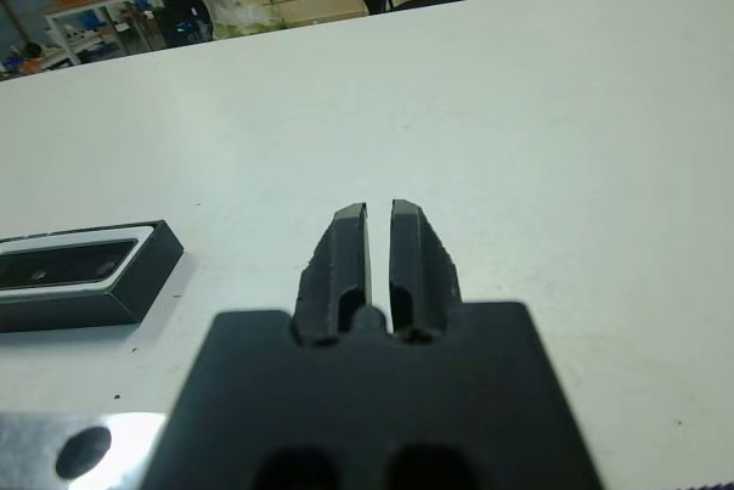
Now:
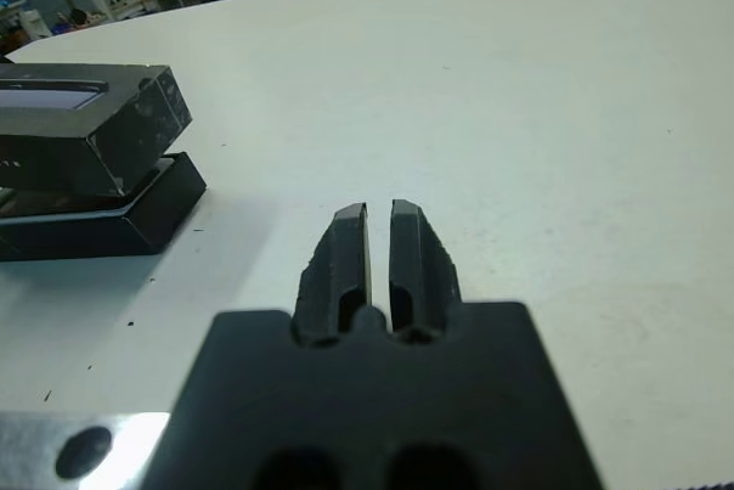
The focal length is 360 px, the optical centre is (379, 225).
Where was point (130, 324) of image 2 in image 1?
[117, 396]
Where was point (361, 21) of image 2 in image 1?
[326, 74]
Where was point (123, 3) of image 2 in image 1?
[80, 36]
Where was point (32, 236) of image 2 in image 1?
[10, 310]
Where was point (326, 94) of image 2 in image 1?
[296, 150]
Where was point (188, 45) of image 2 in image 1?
[156, 94]
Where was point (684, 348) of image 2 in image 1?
[612, 392]
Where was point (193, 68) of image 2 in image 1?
[163, 120]
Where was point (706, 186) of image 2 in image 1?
[628, 241]
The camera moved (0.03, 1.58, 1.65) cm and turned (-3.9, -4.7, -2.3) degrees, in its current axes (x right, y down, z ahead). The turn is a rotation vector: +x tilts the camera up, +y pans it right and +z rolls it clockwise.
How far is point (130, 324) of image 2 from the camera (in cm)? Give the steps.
Same point in image 1: (117, 396)
Lens distortion: small
Corrected for the turn = (117, 396) rotated by (3.9, 4.7, 2.3) degrees = (160, 350)
Parallax in x = 160 − 130 = 30 px
Pixels from centre = 160 − 379 = -219 px
Depth = (focal length × move right − pixels from centre × move ahead) ÷ parallax = (360 × 0.03 − (-219) × 1.65) ÷ 30 = (10.8 − (-361.35)) ÷ 30 = 372.15 ÷ 30 = 12.4 cm
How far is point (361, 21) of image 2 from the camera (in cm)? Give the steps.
Same point in image 1: (326, 74)
Lens distortion: small
Corrected for the turn = (326, 74) rotated by (3.9, 4.7, 2.3) degrees = (361, 44)
Parallax in y = 44 − 21 = 23 px
Pixels from centre = 44 − 225 = -181 px
Depth = (focal length × move down − pixels from centre × move ahead) ÷ parallax = (360 × 1.58 − (-181) × 1.65) ÷ 23 = (568.8 − (-298.65)) ÷ 23 = 867.45 ÷ 23 = 37.7 cm
